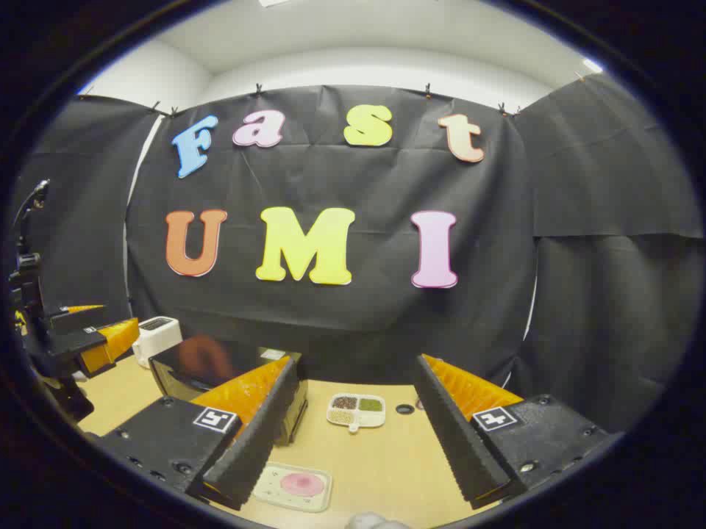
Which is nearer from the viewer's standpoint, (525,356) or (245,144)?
(525,356)

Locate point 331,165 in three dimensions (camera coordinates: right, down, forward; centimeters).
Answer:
(-8.2, -42.7, 82.2)

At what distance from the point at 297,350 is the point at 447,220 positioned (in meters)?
0.75

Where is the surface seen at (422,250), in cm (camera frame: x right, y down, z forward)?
(23.2, -5.2, 76.2)

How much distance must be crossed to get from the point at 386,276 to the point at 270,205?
51.1 cm

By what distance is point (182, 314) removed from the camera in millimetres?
802

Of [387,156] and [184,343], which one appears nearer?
[184,343]

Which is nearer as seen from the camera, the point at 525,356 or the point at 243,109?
the point at 525,356

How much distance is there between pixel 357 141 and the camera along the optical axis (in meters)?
0.82

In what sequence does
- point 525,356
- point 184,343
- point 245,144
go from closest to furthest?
point 184,343, point 525,356, point 245,144

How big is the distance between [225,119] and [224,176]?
0.43m

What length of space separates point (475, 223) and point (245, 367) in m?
0.85

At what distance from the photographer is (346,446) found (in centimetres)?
38.9

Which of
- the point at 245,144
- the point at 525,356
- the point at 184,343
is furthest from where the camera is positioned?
the point at 245,144

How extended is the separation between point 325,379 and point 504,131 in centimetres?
140.4

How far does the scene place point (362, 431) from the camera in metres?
0.45

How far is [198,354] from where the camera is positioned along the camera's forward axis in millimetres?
451

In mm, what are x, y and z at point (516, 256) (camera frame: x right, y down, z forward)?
(596, -39, 707)

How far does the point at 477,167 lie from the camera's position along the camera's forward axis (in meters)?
0.75

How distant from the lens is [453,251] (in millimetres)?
748

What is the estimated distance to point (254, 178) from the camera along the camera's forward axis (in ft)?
2.67

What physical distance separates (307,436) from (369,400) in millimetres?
231

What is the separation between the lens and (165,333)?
565 millimetres
